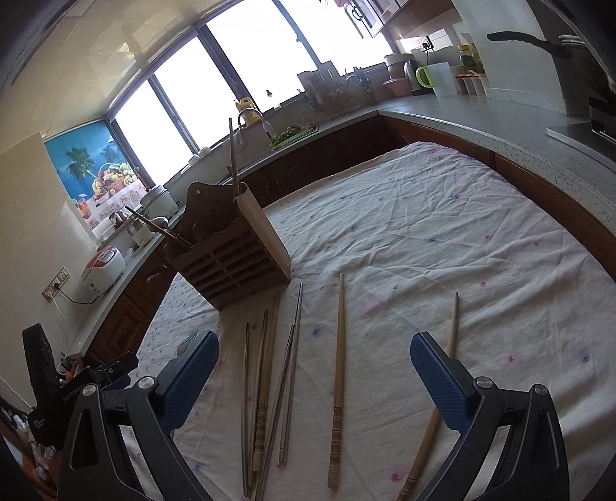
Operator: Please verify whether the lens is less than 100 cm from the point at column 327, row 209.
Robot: Yes.
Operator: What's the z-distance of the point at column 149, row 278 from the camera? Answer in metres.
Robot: I'd say 1.09 m.
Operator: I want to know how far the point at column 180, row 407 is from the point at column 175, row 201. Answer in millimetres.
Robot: Around 2339 mm.
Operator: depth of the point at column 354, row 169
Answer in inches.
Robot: Approximately 21 in.
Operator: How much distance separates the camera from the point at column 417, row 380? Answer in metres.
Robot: It's roughly 0.16 m from the lens.
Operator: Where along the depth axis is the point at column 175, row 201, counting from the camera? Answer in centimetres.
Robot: 193 cm, roughly.
